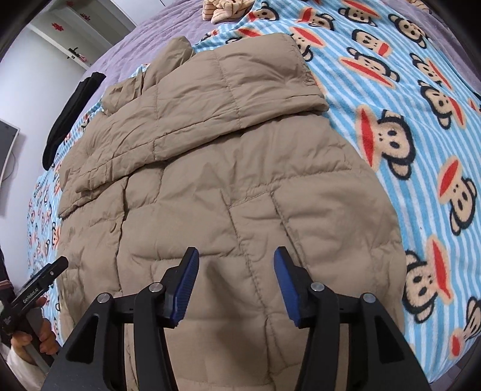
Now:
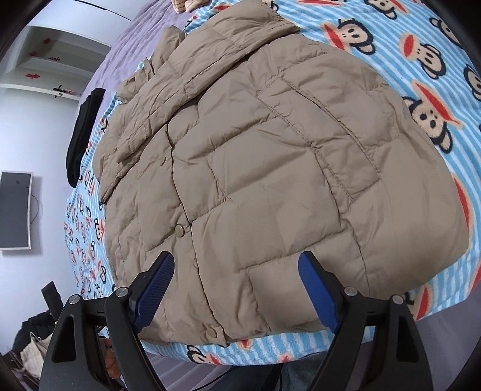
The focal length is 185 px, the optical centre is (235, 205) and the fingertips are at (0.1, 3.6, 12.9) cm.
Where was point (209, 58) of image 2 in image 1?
[194, 112]
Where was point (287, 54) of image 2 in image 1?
[296, 153]
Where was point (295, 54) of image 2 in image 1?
[306, 159]
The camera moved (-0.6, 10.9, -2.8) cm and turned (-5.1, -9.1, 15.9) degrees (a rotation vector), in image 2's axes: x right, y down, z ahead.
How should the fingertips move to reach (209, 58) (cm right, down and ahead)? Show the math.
Same point in image 1: (194, 112)
Lens distortion: too large to triangulate
Depth by eye ≈ 20.3 cm
Right of the camera ≈ -3.8 cm
Down from the camera ≈ -21.3 cm
Offset = (right, down, depth) - fingertips = (-3.8, -21.3, 20.3) - (0.1, 3.6, 12.9) = (-3.9, -24.9, 7.4) cm
Would closing now pinch that exact spot? no
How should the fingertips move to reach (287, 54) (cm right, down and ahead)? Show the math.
Same point in image 1: (296, 153)
Lens distortion: too large to triangulate
Depth by eye ≈ 15.8 cm
Right of the camera ≈ 6.2 cm
Down from the camera ≈ -17.9 cm
Offset = (right, down, depth) - fingertips = (6.2, -17.9, 15.8) - (0.1, 3.6, 12.9) = (6.1, -21.5, 2.9) cm
Would closing now pinch that exact spot? no
